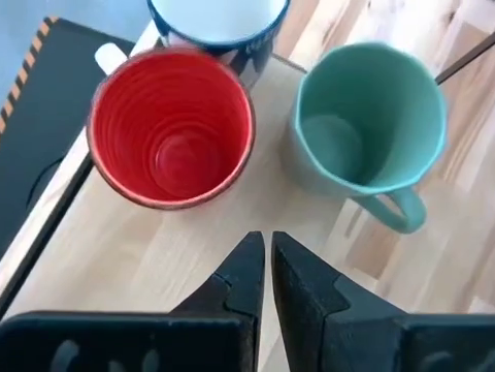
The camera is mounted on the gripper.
The range from the camera to the red mug at (170, 126) is 236 mm.
For the red mug at (170, 126), the width is 85 mm.
The actual distance between the teal mug at (369, 122) and the red mug at (170, 126) is close to 149 mm.
